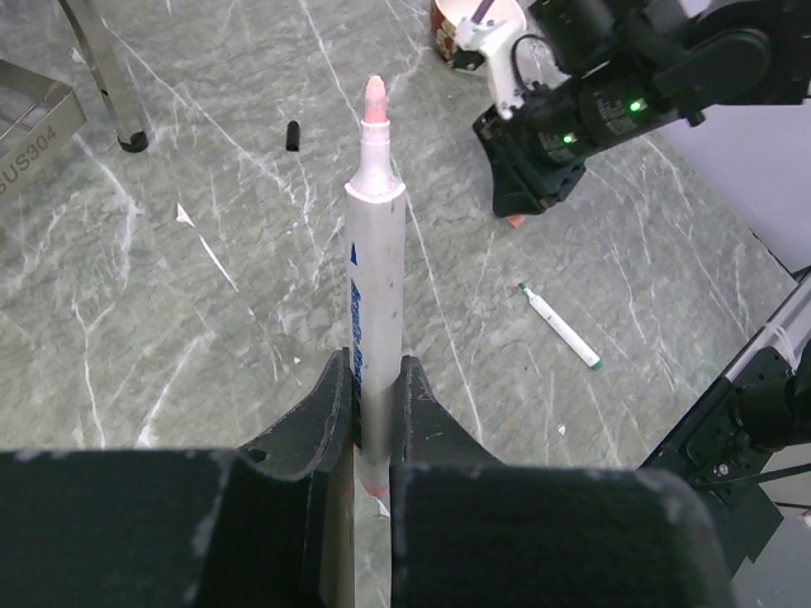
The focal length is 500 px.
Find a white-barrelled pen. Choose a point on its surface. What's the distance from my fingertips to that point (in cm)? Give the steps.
Where the fingertips would meet: pixel (384, 366), depth ≈ 14.9 cm
White-barrelled pen: pixel (561, 328), depth ≈ 48.5 cm
Ahead = object depth − fingertip depth = 48.5 − 14.9 = 33.6 cm
Right of the fingertips ≈ 16.1 cm
Down from the fingertips ≈ 0.3 cm
Total distance = √(ahead² + right² + down²) = √(33.6² + 16.1² + 0.3²) = 37.3 cm
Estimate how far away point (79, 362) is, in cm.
35.8
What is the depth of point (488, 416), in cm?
43.3
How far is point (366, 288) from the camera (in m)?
0.104
